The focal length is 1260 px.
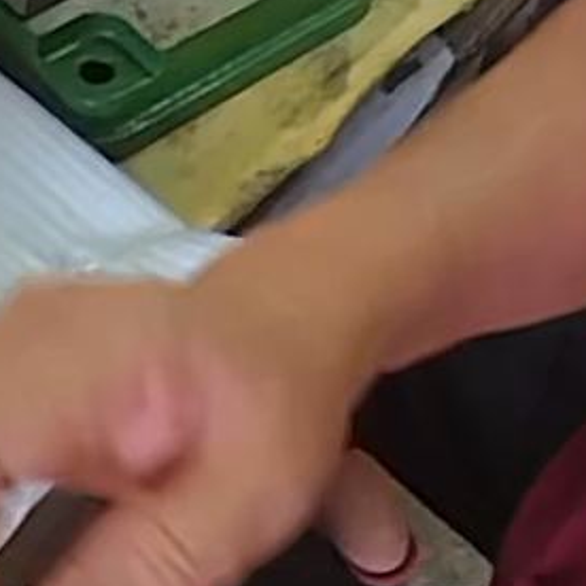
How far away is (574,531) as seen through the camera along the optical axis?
434 millimetres

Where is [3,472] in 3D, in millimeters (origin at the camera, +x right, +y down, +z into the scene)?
(-45, 28, 193)

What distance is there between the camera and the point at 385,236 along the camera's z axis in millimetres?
293

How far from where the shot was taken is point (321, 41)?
528 mm

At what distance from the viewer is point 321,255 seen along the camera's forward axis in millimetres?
275

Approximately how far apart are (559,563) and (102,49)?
0.25m

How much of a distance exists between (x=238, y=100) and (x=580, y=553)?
21.3 centimetres

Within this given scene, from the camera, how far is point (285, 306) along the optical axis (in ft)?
0.82

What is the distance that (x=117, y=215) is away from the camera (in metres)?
0.45

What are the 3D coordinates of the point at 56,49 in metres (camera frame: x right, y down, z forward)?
(-0.091, -0.094, 0.476)

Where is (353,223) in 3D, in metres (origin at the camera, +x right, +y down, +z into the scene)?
(0.013, -0.016, 0.289)

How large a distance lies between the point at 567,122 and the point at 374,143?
184 millimetres

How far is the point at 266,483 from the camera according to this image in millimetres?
222

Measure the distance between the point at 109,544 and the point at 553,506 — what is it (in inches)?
11.04

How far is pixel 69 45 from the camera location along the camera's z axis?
1.566ft

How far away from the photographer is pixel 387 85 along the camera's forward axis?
1.705 feet
